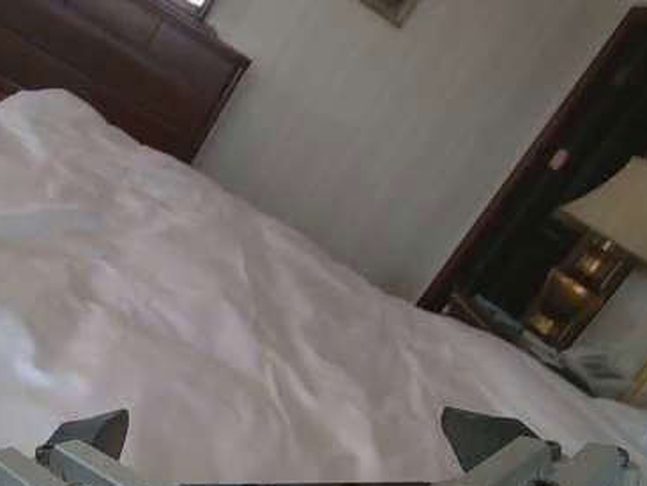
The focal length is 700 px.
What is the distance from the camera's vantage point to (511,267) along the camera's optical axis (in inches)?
152.86

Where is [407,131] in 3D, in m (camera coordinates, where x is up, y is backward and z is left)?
(0.575, -3.685, -0.424)

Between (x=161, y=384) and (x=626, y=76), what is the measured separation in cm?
359.3

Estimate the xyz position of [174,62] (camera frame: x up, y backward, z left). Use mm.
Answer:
(748, -2860, 621)

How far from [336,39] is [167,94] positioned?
0.980 m

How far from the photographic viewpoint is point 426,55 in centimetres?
357.3

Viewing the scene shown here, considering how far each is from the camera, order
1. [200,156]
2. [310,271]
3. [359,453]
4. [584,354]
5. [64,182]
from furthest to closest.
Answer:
[200,156]
[584,354]
[310,271]
[64,182]
[359,453]

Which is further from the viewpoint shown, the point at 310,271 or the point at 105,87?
the point at 105,87

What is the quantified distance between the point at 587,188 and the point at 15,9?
2.879 m

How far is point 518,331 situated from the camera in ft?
8.332

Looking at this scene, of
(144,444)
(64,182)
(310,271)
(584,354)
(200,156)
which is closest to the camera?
(144,444)

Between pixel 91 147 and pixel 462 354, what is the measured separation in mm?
906

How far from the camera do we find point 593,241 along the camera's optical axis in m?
2.675

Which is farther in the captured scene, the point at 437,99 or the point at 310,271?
the point at 437,99

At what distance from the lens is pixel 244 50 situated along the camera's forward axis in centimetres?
337.3

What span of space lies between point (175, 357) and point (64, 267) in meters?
0.168

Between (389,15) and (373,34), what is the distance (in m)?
0.116

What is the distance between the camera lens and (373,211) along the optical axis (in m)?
3.788

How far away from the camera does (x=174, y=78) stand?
9.455 feet

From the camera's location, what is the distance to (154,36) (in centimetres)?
281.1

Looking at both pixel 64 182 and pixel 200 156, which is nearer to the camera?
pixel 64 182

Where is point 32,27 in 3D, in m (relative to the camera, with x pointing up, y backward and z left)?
(0.863, -2.691, 1.159)

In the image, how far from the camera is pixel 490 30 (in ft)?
11.816
